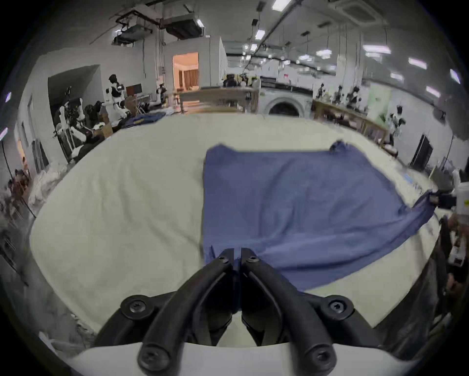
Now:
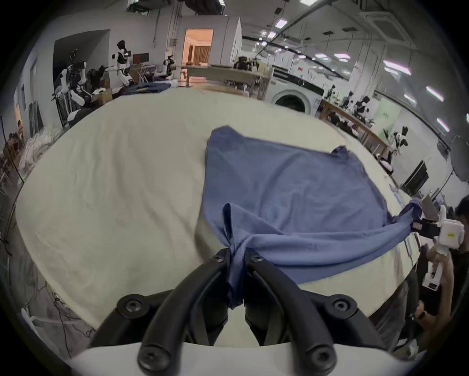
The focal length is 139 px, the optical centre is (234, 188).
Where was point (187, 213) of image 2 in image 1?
[190, 231]
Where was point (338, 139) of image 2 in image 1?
[335, 135]
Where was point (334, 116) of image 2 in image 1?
[330, 113]
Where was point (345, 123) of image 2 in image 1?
[341, 117]
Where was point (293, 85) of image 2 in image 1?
[282, 92]
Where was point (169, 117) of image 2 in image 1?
[167, 144]
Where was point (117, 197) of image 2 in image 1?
[126, 223]
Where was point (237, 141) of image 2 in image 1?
[232, 156]
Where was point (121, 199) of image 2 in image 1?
[129, 224]
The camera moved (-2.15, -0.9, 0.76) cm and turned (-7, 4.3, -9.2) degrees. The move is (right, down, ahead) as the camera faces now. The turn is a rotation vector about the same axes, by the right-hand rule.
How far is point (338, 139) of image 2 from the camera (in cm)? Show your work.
Same point in image 1: (335, 135)
Lens distortion: too large to triangulate
Estimated depth ≈ 64.8 cm
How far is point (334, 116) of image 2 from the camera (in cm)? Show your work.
Same point in image 1: (330, 113)
Lens distortion: too large to triangulate
Estimated depth ≈ 376.5 cm
